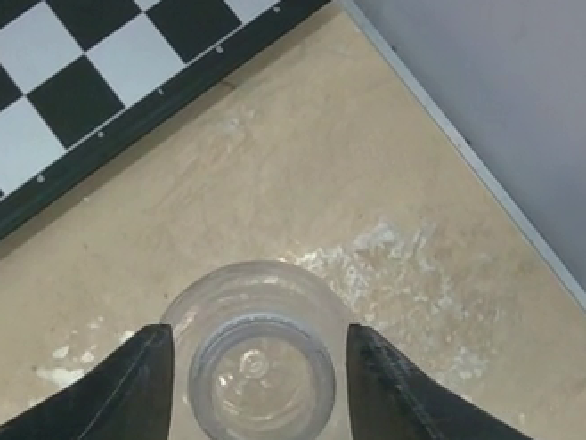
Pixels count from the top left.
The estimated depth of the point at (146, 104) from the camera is 34 cm.
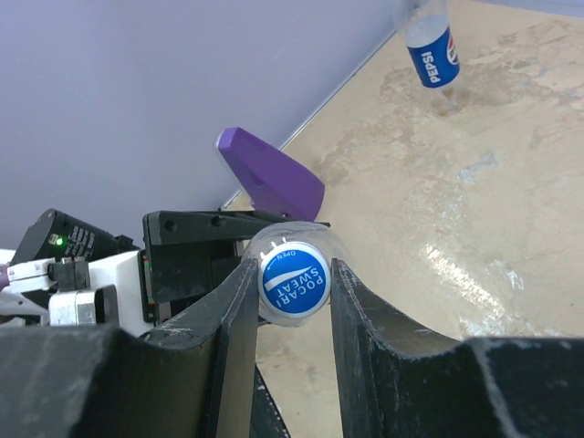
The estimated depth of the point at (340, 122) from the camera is 69 cm.
